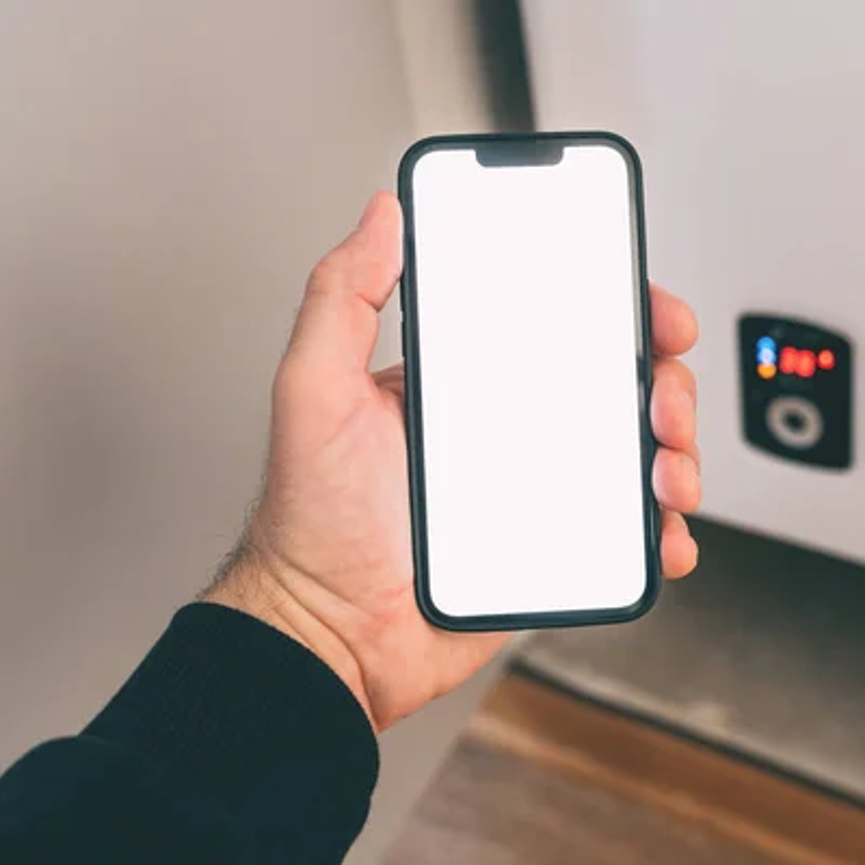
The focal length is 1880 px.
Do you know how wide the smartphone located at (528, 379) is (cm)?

around 7.6 centimeters

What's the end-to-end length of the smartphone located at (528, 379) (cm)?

around 15.3 centimeters

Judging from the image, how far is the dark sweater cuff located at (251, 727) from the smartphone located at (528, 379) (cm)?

around 13.6 centimeters

